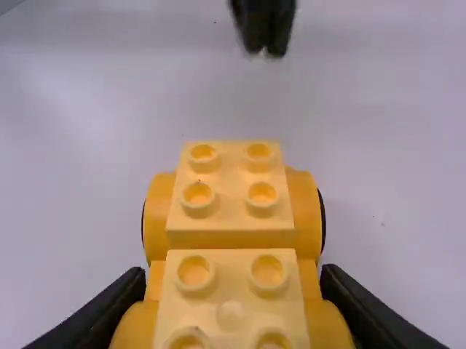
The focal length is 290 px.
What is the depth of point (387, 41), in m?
0.237
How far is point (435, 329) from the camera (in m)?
0.093
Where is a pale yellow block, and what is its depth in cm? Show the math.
Pixel: (227, 298)
Opposite edges: (161, 298), (302, 298)
Apparent size = 302 - 161 = 141 px
Actual size ~ 3.1 cm
Depth = focal length * actual size / apparent size = 290 * 3.1 / 141 = 6.4 cm
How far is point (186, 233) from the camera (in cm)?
7.2
